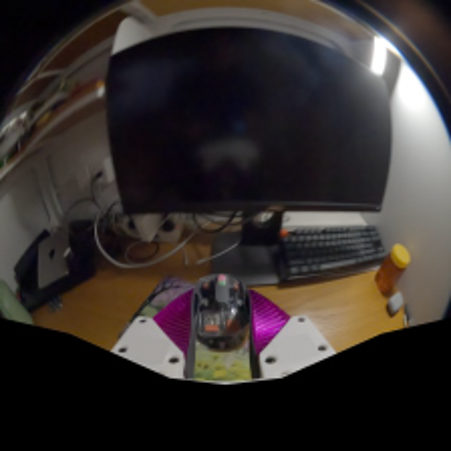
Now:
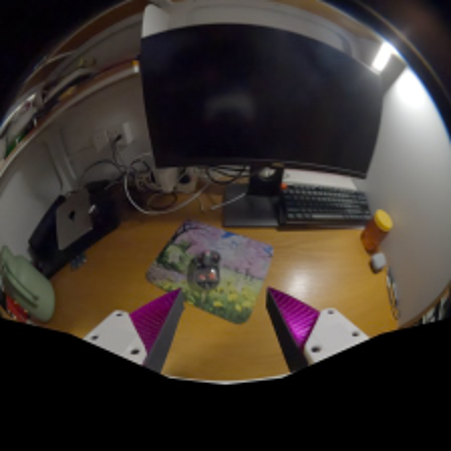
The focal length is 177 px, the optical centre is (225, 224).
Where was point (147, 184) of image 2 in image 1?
[127, 230]
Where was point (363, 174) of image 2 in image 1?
[377, 206]
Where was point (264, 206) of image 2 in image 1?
[261, 258]
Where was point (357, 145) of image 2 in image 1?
[370, 171]
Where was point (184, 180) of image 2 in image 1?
[167, 227]
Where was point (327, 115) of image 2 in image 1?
[334, 135]
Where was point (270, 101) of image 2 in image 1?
[262, 120]
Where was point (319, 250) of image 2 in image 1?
[329, 306]
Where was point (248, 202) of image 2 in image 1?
[241, 254]
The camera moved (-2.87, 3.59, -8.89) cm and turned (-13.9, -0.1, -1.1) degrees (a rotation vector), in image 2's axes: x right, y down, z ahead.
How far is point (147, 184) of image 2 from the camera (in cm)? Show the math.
In image 1: (127, 230)
Lens distortion: too large to triangulate
Depth ≈ 58.2 cm
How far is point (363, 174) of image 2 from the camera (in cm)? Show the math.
In image 1: (377, 206)
Lens distortion: too large to triangulate
Depth ≈ 35.6 cm
